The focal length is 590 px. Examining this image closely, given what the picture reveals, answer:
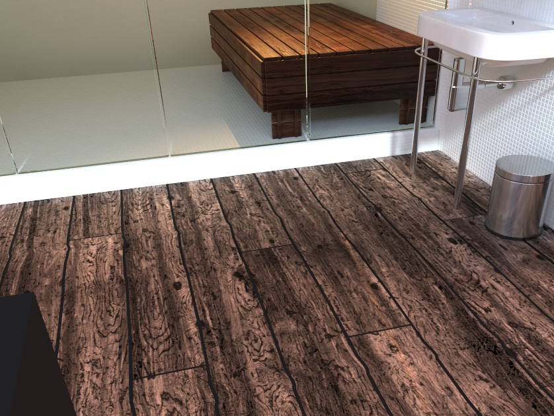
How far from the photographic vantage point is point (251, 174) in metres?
2.91

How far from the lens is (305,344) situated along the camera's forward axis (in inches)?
68.7

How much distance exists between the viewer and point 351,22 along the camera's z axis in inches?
106

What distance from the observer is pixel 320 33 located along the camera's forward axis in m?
2.69

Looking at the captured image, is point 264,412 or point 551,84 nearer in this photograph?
point 264,412

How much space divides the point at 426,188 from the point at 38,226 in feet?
5.61

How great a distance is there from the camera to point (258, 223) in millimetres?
2441

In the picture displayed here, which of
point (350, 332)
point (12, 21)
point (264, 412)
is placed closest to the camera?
point (264, 412)

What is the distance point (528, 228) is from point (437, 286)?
50cm

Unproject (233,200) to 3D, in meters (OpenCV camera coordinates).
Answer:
(-0.19, -0.03, 2.64)

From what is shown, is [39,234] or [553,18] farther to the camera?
[39,234]

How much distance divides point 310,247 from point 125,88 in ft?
3.60

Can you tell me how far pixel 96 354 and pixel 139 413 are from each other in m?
0.29

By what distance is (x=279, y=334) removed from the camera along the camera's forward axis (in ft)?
5.87

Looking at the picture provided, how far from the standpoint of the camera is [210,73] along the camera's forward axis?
2658 mm

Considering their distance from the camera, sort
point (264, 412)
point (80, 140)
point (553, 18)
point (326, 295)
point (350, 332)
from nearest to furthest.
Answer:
point (264, 412) → point (350, 332) → point (326, 295) → point (553, 18) → point (80, 140)

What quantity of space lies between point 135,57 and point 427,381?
70.7 inches

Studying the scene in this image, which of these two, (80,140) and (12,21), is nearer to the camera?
(12,21)

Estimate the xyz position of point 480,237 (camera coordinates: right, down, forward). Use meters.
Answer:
(0.80, 0.11, 2.27)

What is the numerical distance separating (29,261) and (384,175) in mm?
1615

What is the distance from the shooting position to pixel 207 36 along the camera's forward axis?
258cm

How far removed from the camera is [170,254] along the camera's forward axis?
2.24 m

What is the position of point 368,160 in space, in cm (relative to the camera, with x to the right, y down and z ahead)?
(47, -25, 302)
